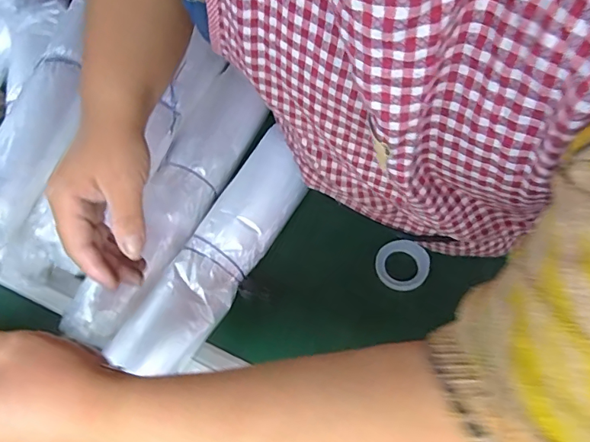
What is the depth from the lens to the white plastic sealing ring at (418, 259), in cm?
51.3
